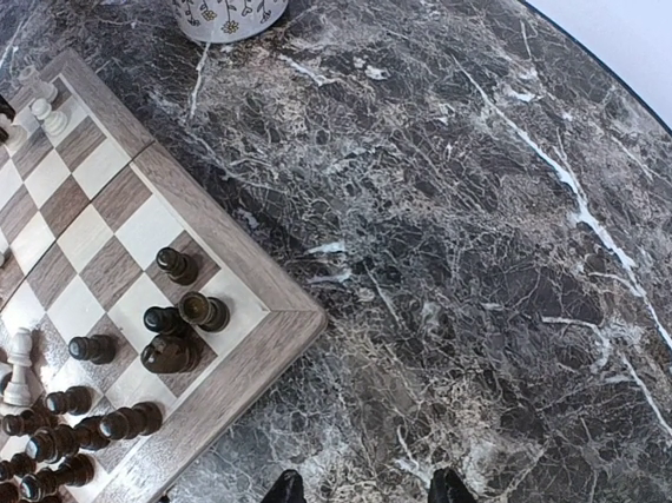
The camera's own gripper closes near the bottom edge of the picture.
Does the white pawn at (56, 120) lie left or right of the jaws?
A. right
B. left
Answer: B. left
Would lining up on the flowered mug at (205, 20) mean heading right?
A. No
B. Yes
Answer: A. No
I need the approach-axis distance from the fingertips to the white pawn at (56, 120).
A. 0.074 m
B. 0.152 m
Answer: B. 0.152 m
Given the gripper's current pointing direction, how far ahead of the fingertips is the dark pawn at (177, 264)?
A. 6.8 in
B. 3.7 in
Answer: B. 3.7 in
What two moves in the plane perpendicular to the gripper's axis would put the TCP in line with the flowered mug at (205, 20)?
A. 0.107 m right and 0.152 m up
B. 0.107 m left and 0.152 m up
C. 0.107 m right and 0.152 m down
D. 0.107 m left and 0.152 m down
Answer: B. 0.107 m left and 0.152 m up
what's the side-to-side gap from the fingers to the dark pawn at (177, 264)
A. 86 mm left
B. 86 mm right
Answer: A. 86 mm left
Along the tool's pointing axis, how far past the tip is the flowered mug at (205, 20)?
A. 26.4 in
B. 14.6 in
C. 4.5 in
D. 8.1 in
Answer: D. 8.1 in
